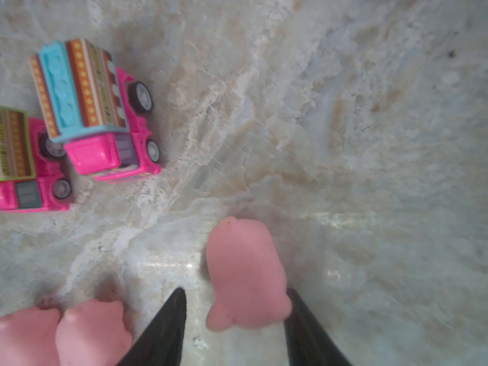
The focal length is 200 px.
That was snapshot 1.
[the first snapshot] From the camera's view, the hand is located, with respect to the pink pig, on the right.
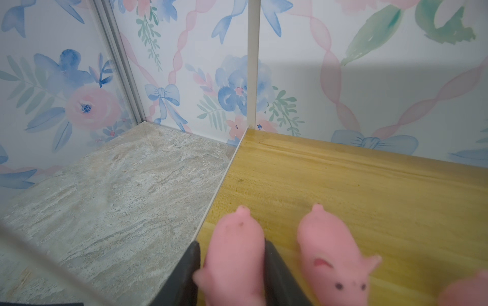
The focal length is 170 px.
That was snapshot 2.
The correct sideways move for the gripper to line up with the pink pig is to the right.
